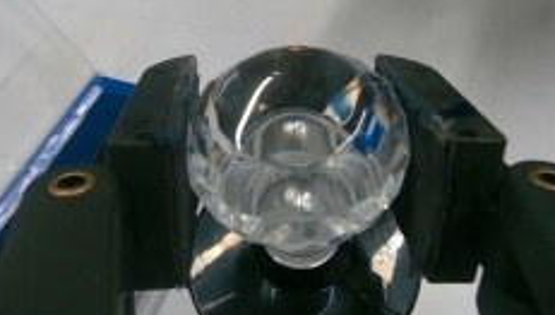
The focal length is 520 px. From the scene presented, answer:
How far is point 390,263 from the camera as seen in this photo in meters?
0.107

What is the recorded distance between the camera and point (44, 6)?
355 millimetres

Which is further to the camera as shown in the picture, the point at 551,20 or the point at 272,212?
the point at 551,20

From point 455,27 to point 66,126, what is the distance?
8.53 inches

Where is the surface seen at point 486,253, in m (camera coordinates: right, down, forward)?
(0.033, 0.015, 0.084)

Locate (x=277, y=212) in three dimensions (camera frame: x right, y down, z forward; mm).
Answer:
(0, 8, 80)

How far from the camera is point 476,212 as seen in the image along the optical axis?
0.276 feet

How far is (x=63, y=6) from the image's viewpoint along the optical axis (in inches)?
13.85

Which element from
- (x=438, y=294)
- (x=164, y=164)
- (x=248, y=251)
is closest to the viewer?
(x=164, y=164)

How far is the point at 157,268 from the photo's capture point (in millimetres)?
86

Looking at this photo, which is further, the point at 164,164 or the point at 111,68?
the point at 111,68

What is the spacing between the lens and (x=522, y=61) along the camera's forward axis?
0.271 metres

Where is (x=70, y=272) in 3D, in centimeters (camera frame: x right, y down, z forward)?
(-2.4, 1.3, 6.0)

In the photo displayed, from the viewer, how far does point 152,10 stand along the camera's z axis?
0.335 metres

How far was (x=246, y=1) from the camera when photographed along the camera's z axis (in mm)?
328

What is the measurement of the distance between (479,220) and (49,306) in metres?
0.064

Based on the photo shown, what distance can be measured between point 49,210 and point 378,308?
0.212 ft

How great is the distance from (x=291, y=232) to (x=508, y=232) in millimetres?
31

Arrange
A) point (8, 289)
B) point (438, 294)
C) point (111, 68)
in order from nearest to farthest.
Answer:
point (8, 289), point (438, 294), point (111, 68)

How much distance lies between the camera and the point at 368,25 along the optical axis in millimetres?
301

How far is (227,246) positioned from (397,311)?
36 mm

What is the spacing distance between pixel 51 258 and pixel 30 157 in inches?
9.31

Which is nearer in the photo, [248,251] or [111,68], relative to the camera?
[248,251]
